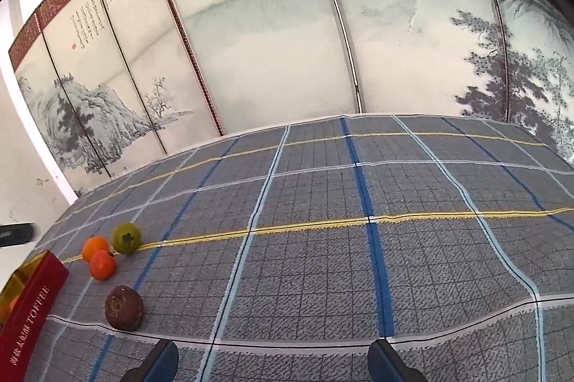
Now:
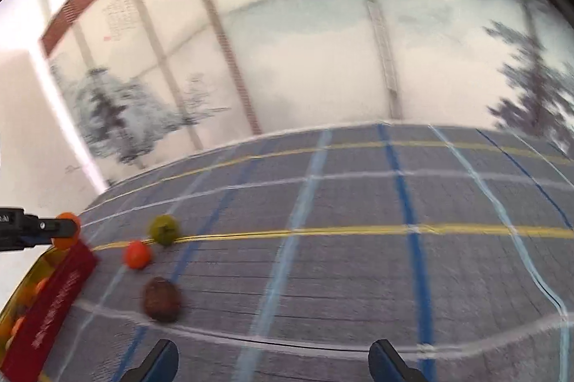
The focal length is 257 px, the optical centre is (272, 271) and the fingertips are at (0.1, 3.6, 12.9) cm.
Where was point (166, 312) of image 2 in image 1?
[130, 320]
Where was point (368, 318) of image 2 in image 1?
[325, 314]
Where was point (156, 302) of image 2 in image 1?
[121, 311]
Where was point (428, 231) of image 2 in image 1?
[388, 221]
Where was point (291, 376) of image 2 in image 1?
[251, 376]
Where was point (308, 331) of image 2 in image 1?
[266, 330]
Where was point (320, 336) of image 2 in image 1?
[278, 334]
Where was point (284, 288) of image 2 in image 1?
[243, 289]
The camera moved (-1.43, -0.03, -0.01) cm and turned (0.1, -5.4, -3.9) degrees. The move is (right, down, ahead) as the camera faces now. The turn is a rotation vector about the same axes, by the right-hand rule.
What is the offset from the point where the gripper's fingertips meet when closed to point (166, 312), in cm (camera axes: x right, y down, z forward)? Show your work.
Match in image 1: (130, 320)
Lens distortion: too large to triangulate
Depth ~ 18.9 cm
Right of the camera ~ -8.4 cm
Down from the camera ~ 3.3 cm
From the fingertips = (right, down, depth) - fingertips = (-8.4, 3.3, 18.9) - (0.1, 3.6, 12.9) = (-8.5, -0.3, 6.0) cm
Would closing now pinch that exact spot? no
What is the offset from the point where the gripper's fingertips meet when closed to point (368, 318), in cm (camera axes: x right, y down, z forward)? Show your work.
Match in image 1: (325, 314)
Lens distortion: too large to triangulate
Depth ~ 15.0 cm
Right of the camera ~ 5.9 cm
Down from the camera ~ 3.0 cm
From the fingertips = (right, down, depth) - fingertips = (5.9, 3.0, 15.0) - (0.1, 3.6, 12.9) = (5.8, -0.6, 2.1) cm
Would closing now pinch that exact spot? no
